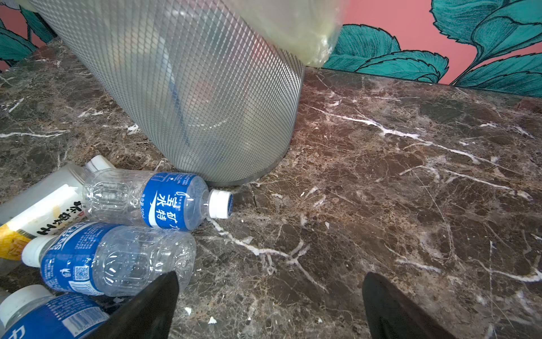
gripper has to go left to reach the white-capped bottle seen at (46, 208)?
yep
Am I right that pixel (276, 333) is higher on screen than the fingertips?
nope
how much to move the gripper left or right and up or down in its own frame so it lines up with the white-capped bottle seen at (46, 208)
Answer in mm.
left by 243 mm, down by 37 mm
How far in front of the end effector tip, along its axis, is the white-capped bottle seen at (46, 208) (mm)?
112 mm
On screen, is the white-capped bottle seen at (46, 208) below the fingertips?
nope
